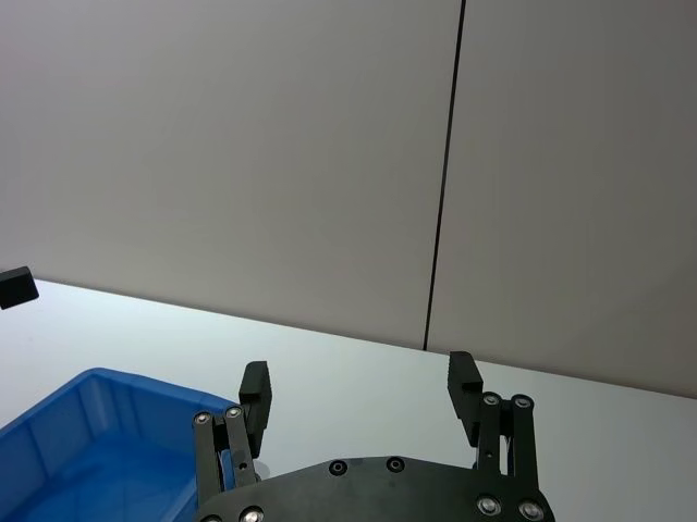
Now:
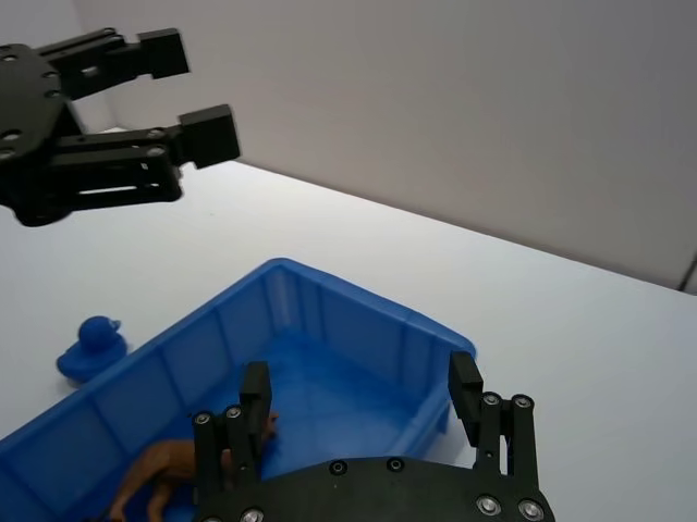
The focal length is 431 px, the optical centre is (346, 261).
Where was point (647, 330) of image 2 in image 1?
[396, 381]
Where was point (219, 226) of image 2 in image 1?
[38, 349]
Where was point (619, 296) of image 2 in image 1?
[380, 359]
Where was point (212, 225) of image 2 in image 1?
[31, 349]
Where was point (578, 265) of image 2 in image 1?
[354, 341]
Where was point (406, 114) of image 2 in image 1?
[212, 237]
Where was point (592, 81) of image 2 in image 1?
[334, 211]
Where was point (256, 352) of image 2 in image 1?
[73, 459]
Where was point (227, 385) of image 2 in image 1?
[40, 496]
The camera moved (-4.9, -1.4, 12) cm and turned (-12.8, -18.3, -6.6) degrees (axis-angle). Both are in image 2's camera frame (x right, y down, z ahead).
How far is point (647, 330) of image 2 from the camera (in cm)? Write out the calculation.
In image 1: (396, 381)
Lens distortion: small
Without the rotation = (396, 381) rotated by (12.8, 18.3, 6.6) degrees = (531, 301)
Parallax in x = 531 - 647 = -116 px
Pixels from centre = 531 - 346 = 185 px
Depth = (focal length * move right - pixels from centre * move ahead) / parallax = (431 * (-4.9) - 185 * 12) / (-116) = (-2111.9 - 2220) / (-116) = -4331.9 / (-116) = 37.3 cm
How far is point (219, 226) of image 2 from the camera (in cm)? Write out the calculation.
In image 1: (38, 349)
Lens distortion: small
Without the rotation = (38, 349) rotated by (12.8, 18.3, 6.6) degrees = (213, 222)
Parallax in x = 213 - 219 = -6 px, too small to triangulate
Estimated depth ≈ 53.3 cm
